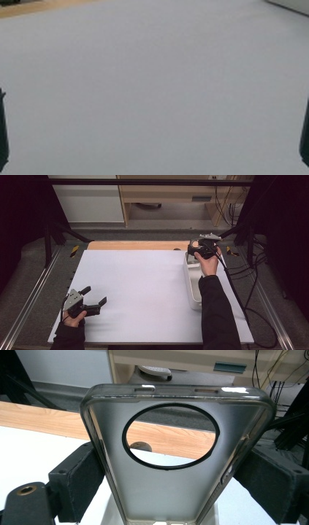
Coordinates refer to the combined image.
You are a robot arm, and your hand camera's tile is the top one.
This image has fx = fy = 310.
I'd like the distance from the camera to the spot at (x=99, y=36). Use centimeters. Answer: 35.4 cm.
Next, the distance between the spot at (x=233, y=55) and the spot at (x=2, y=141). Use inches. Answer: 11.4 in.
